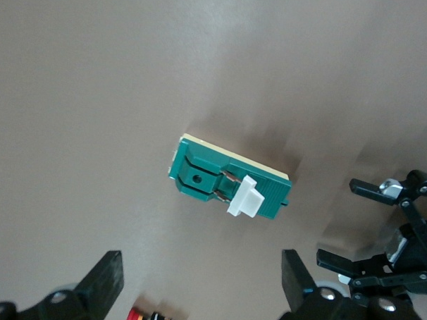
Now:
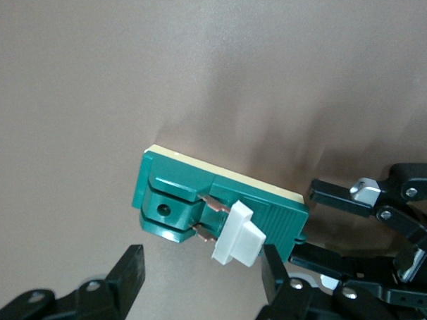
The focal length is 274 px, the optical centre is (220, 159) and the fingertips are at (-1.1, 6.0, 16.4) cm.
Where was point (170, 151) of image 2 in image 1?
[197, 139]
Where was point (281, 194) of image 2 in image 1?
[273, 172]
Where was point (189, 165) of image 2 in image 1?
[211, 149]
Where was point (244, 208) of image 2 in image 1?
[251, 180]
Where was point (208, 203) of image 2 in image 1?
[226, 175]
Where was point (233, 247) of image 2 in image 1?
[242, 205]
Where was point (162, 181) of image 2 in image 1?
[198, 159]
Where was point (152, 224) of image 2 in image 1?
[187, 188]
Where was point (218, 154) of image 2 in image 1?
[231, 143]
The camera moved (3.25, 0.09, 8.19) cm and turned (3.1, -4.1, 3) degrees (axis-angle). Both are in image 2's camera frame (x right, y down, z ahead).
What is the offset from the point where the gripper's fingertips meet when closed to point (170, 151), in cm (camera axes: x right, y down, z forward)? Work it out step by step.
Same point in image 1: (197, 139)
Lens distortion: small
With the camera's turn undone = (197, 139) rotated by (-3.1, 4.1, -3) degrees = (216, 155)
Shift in x = 216 - 170 = 46 px
Pixels from centre = 216 - 220 = -4 px
Depth = (focal length · move right - pixels from centre · move ahead) / shift = (274 · 3.25 - (-4) · 8.19) / 46 = (890.5 - (-32.76)) / 46 = 923.26 / 46 = 20.1 cm
Right of the camera = (x - centre x) · depth / focal length = (170 - 220) · 20.1 / 274 = -3.7 cm
Down from the camera = (y - centre y) · depth / focal length = (151 - 159) · 20.1 / 274 = -0.6 cm
Offset = (right, down, depth) - fingertips = (-3.7, -0.6, 20.1) - (-1.1, 6.0, 16.4) = (-2.6, -6.6, 3.7) cm
Between the fingers? no
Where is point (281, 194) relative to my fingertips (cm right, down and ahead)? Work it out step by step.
Same point in image 1: (273, 172)
Lens distortion: small
With the camera's turn undone = (273, 172) rotated by (-3.1, 4.1, -3) degrees = (295, 184)
Shift in x = 295 - 281 = 14 px
Pixels from centre = 295 - 220 = 75 px
Depth = (focal length · move right - pixels from centre · move ahead) / shift = (274 · 3.25 - 75 · 8.19) / 14 = (890.5 - 614.25) / 14 = 276.25 / 14 = 19.7 cm
Right of the camera = (x - centre x) · depth / focal length = (281 - 220) · 19.7 / 274 = 4.4 cm
Down from the camera = (y - centre y) · depth / focal length = (194 - 159) · 19.7 / 274 = 2.5 cm
Offset = (right, down, depth) - fingertips = (4.4, 2.5, 19.7) - (-1.1, 6.0, 16.4) = (5.5, -3.5, 3.3) cm
Between the fingers? no
